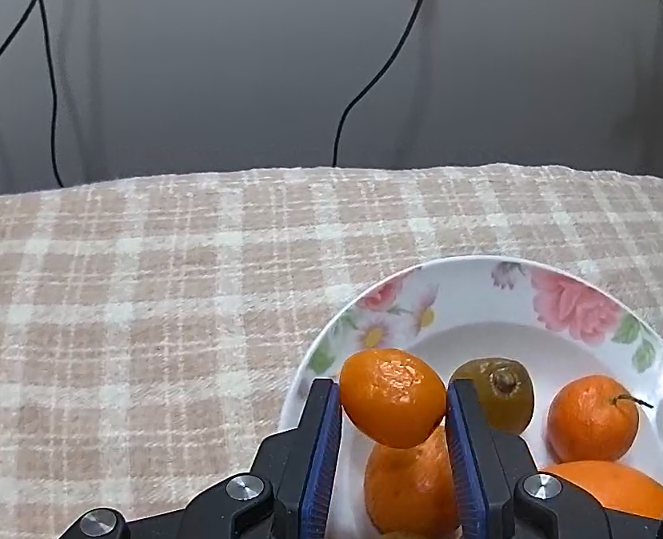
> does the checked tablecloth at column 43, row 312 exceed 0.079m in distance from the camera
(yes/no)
yes
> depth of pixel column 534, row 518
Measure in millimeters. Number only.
70
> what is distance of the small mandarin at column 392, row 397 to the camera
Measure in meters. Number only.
0.112
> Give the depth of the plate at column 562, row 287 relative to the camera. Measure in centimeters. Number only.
19.7
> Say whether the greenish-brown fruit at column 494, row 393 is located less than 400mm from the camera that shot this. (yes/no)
yes
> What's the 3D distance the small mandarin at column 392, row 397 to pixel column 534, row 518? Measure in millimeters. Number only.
48
